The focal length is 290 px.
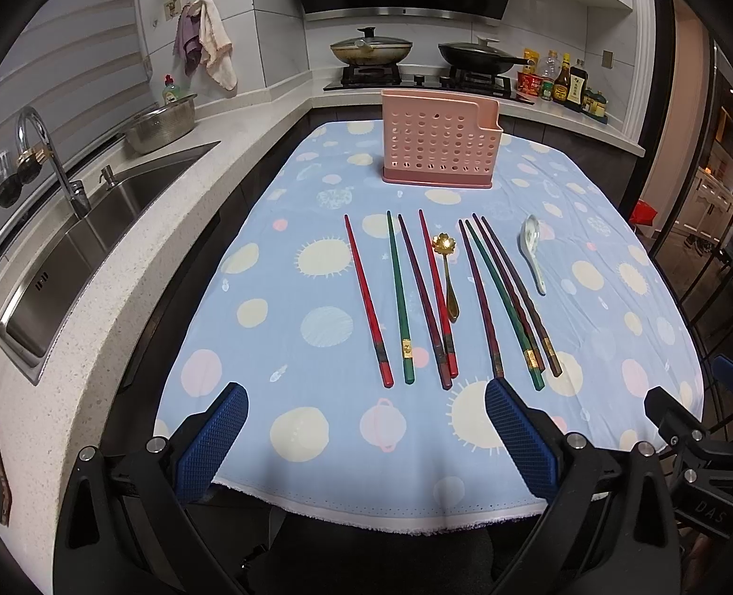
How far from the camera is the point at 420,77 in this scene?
2.553 feet

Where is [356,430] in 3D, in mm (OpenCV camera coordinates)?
(-8, 101, 203)

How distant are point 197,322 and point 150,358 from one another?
72mm

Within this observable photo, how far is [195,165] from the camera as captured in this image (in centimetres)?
42.3

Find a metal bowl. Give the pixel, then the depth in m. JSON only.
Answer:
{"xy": [161, 125], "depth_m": 0.552}

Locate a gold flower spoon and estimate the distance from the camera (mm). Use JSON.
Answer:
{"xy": [447, 274], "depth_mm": 305}

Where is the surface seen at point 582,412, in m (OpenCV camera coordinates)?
(0.194, 0.103, 0.191)

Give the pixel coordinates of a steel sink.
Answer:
[81,245]

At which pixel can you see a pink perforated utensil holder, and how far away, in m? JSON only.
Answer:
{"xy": [439, 137], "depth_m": 0.368}

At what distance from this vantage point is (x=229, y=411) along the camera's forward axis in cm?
9.4

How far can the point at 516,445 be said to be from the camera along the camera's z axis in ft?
0.265

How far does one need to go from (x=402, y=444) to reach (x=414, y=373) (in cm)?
6.1

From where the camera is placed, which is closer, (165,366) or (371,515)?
(371,515)

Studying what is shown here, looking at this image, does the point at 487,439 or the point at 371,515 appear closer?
the point at 371,515

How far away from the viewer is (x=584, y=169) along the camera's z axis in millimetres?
807

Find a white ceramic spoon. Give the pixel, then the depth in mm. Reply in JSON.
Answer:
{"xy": [529, 252], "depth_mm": 316}

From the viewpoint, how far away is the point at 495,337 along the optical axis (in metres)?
0.247

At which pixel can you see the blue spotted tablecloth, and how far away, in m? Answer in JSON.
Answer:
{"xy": [317, 429], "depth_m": 0.204}

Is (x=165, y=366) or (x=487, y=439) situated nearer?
(x=487, y=439)

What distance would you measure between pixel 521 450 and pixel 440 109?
0.406 metres

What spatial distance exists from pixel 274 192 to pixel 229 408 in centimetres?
40.5

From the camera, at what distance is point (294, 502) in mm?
168

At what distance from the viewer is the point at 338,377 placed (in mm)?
233
